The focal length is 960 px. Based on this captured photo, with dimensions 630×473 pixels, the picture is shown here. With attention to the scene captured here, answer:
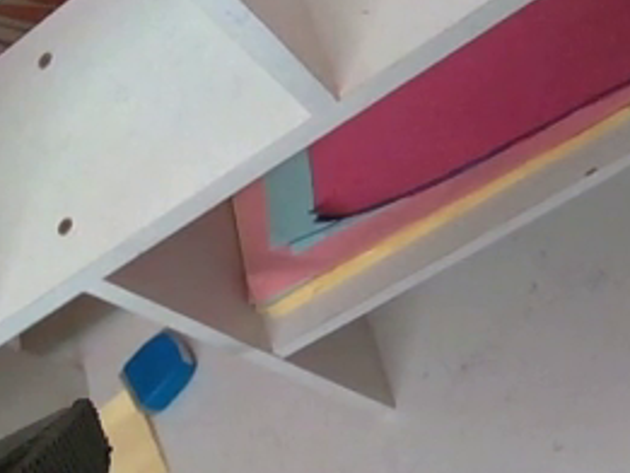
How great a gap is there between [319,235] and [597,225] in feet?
0.567

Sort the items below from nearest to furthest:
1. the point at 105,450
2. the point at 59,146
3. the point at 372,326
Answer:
the point at 105,450, the point at 59,146, the point at 372,326

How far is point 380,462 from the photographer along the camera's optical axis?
0.568 meters

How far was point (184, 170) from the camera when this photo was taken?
38.2 centimetres

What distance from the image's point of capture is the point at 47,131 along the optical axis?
0.441 meters

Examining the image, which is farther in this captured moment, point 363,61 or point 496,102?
point 496,102

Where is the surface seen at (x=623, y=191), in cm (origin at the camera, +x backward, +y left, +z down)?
(-54.1, -17.8, -2.6)

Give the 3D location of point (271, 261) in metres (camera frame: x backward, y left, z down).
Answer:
(-0.489, 0.021, 0.013)

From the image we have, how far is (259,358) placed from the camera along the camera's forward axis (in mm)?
485

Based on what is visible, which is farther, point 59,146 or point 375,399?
point 375,399

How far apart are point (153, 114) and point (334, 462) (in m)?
0.275

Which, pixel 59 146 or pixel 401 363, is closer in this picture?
pixel 59 146

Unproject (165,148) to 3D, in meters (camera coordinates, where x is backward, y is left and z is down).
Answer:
(-0.393, 0.059, -0.034)

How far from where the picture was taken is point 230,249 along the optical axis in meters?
0.496

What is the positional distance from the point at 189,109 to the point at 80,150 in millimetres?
60

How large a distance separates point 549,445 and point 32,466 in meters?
0.430

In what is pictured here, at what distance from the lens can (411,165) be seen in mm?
460

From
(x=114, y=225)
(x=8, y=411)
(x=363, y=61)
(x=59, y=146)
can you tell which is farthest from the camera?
(x=8, y=411)

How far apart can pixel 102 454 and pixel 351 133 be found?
354mm

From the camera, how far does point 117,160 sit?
1.333 feet

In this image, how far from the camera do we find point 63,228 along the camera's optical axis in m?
0.413

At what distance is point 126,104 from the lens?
41.6 centimetres
